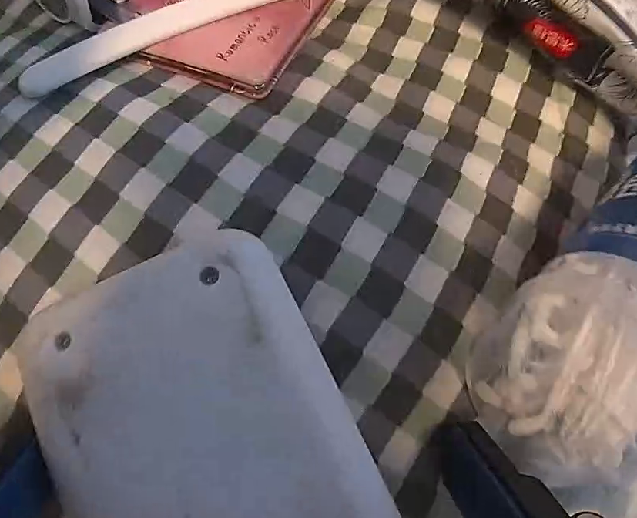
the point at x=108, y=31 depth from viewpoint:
13 cm.
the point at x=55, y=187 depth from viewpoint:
11 cm.
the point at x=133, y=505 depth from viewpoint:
8 cm.
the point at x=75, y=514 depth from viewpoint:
8 cm.
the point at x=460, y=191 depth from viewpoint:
13 cm.
